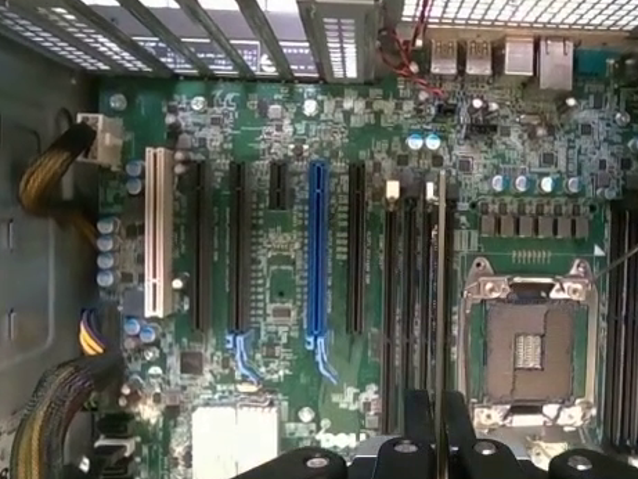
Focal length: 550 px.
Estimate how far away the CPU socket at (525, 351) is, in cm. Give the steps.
Actual span ~ 8.2 cm
Edge pixels: (524, 426), (528, 275)
Apparent span = sqrt((528 - 524)**2 + (426 - 275)**2) = 151 px
Distance from the camera = focal length * actual span / apparent span = 550 * 8.2 / 151 = 29.9 cm
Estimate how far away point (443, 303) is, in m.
0.294
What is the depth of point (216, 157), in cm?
28.8
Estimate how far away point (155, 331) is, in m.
0.283
